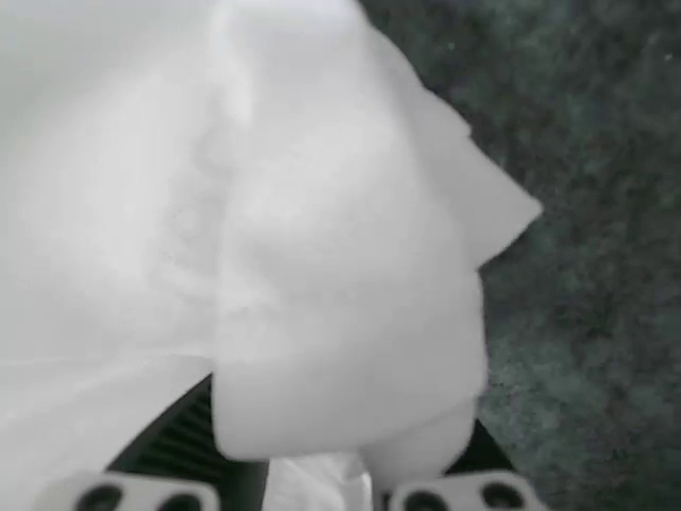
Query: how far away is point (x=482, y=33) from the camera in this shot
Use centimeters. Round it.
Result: 9
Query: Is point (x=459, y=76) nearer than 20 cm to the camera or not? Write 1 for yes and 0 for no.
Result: 1
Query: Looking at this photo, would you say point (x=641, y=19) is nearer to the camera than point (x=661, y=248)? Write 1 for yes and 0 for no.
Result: 1
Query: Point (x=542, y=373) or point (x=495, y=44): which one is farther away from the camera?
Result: point (x=542, y=373)
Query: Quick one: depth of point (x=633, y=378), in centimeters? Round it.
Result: 13
